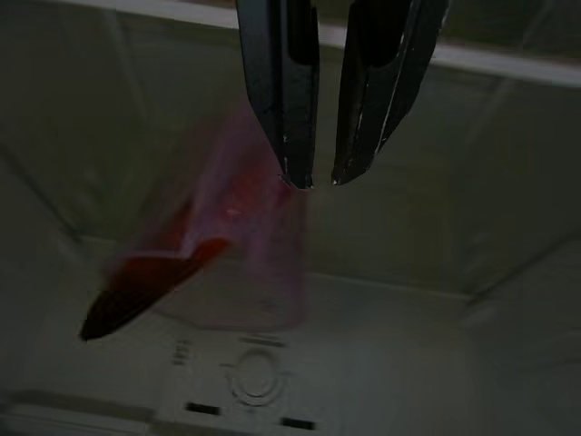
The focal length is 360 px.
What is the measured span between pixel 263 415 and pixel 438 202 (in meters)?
0.33

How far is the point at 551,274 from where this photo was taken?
0.29 meters

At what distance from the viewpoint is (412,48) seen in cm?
6.6

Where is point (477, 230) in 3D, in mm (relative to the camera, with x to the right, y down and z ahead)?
(208, 6, 395)

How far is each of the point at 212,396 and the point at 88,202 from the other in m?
0.24

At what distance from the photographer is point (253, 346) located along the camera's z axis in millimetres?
349

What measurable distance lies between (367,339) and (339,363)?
0.04 metres

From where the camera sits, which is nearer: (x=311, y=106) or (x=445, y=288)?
(x=311, y=106)

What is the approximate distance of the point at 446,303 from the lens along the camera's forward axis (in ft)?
1.30

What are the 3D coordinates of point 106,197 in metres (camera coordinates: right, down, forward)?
(-0.209, -0.032, 0.411)

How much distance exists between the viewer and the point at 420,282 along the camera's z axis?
406 millimetres

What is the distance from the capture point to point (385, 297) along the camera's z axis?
0.39 meters

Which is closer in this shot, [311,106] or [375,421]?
[311,106]

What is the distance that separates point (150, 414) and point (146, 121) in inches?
13.42

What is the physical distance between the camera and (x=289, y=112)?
7.5cm

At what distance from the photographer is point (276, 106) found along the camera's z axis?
7.4 centimetres

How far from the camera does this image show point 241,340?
1.150 feet

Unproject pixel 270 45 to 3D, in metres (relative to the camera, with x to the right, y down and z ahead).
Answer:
(-0.003, -0.033, 0.065)

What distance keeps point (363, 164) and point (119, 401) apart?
0.34m

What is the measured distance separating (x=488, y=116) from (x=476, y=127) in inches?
0.80

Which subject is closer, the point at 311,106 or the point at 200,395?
the point at 311,106
